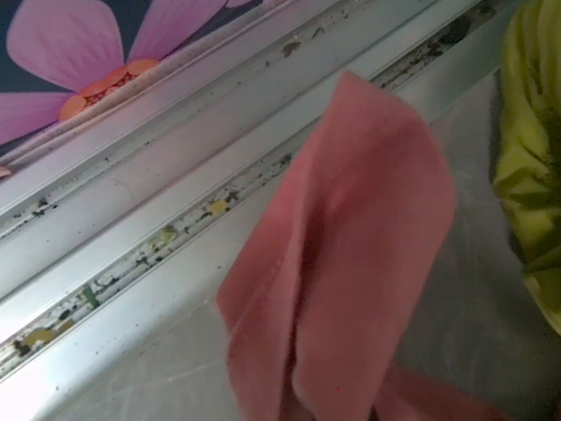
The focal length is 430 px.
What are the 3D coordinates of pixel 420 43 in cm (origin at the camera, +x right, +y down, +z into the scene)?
(5.6, -6.3, 16.1)

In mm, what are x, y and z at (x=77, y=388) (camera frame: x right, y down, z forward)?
(-56, 47, 137)

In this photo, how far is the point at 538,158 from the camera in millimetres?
129

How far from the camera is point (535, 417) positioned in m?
0.140

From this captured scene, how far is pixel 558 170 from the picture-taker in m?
0.127

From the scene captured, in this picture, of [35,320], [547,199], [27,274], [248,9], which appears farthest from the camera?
[248,9]

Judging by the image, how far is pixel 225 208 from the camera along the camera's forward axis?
149mm

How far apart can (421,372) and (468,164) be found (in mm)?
68

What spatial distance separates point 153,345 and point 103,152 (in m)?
0.079

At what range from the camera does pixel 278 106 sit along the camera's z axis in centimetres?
17.9

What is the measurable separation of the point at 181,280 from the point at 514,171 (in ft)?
0.376

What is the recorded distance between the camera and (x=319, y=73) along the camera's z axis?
0.181m

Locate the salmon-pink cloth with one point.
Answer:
(357,214)

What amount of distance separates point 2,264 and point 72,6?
0.298 ft

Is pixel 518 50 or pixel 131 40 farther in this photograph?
pixel 131 40

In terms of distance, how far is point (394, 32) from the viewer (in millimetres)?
163

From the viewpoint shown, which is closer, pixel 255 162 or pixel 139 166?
pixel 255 162

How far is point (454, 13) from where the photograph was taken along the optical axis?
165 millimetres
